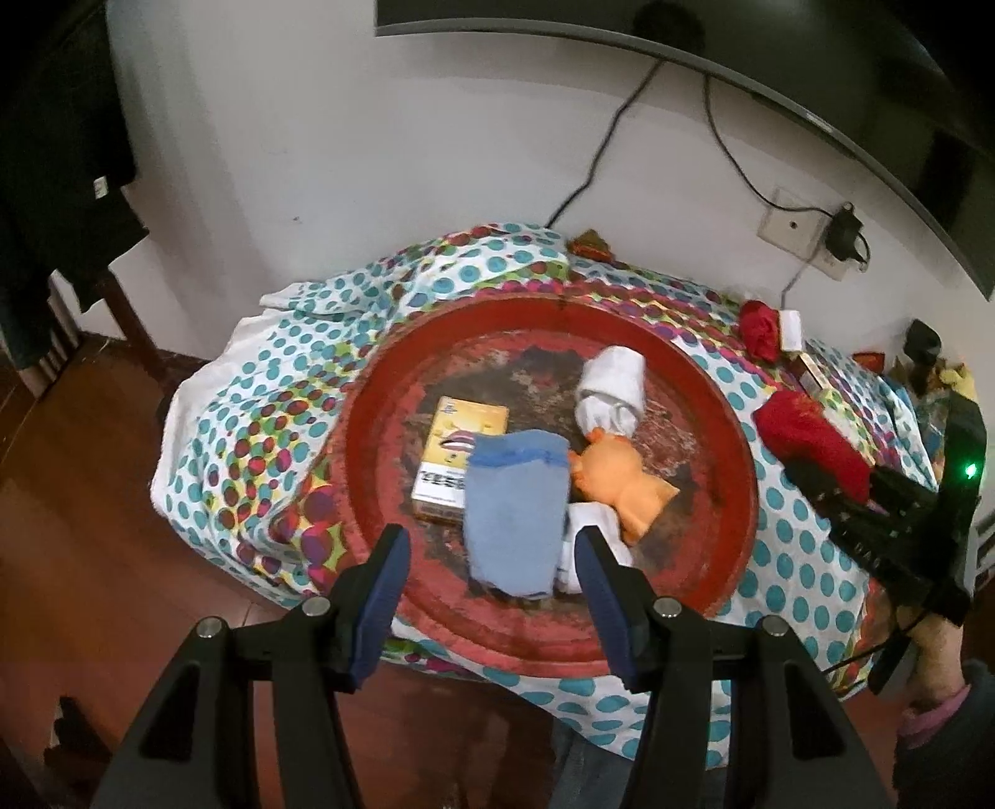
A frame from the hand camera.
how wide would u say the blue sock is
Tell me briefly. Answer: 2.3 inches, roughly.
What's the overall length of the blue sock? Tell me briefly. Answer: Somewhere around 3.7 inches.
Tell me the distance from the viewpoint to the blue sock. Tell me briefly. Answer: Somewhere near 8.7 inches.
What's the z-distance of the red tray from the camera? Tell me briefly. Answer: 14.1 inches, roughly.
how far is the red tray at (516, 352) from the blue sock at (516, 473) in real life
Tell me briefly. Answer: Roughly 6.7 inches in a straight line.
